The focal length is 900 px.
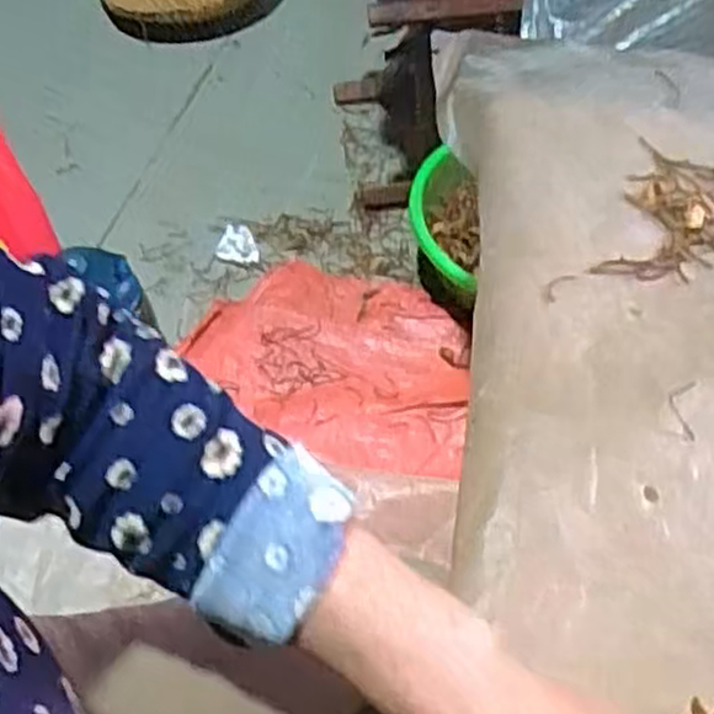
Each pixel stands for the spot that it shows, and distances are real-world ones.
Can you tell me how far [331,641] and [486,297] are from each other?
0.914 feet

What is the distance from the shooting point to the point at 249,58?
1.498 meters

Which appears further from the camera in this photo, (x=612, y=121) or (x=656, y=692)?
(x=612, y=121)

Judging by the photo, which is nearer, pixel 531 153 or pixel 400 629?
pixel 400 629

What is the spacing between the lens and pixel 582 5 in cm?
101.8

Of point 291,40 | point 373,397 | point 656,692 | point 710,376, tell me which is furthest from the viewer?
point 291,40

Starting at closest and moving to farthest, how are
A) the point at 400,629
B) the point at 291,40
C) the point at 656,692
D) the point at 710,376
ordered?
the point at 400,629
the point at 656,692
the point at 710,376
the point at 291,40

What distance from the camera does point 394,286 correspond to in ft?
3.776

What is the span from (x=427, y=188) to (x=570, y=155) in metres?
0.566

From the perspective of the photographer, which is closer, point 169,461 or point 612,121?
point 169,461

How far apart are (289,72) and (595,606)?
3.939 feet

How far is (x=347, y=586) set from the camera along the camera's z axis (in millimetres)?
344

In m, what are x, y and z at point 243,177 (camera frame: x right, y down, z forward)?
(-0.172, -0.271, 1.343)

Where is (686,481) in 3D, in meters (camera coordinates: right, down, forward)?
(0.167, 0.064, 0.491)

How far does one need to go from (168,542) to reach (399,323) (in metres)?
0.783

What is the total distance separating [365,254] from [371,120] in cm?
27.4

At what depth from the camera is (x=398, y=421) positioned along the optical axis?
104.4cm

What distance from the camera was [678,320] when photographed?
1.855 ft

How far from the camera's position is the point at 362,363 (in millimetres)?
1077

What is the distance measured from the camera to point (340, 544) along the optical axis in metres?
0.342

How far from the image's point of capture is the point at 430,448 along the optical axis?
1.026 meters

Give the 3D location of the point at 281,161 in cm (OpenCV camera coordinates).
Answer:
(-11.5, -29.6, 135.2)

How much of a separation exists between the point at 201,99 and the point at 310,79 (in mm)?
188
